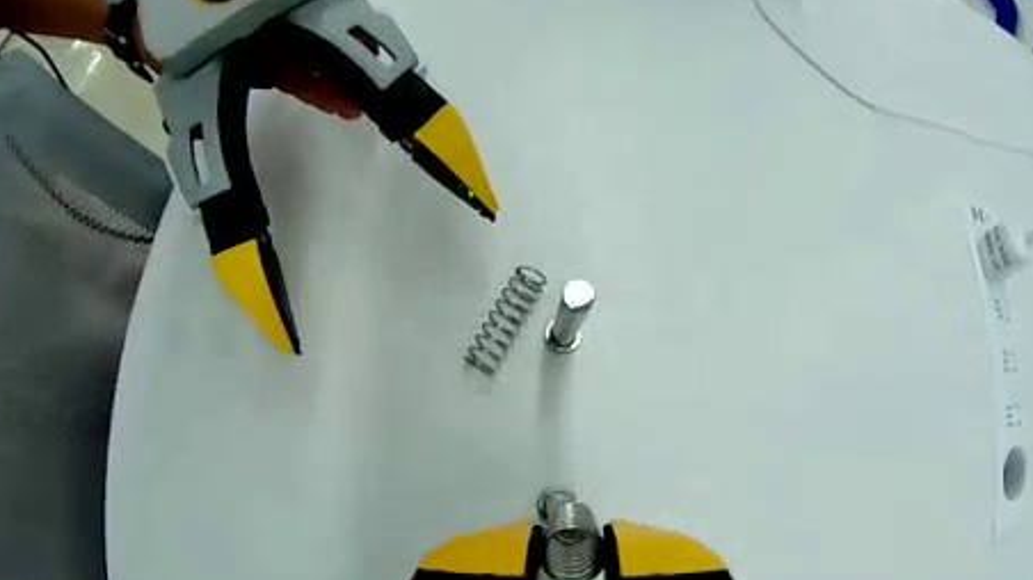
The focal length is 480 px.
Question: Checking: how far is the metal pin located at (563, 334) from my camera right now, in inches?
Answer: 7.9 in

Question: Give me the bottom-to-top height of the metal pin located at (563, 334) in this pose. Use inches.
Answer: 2.3 in

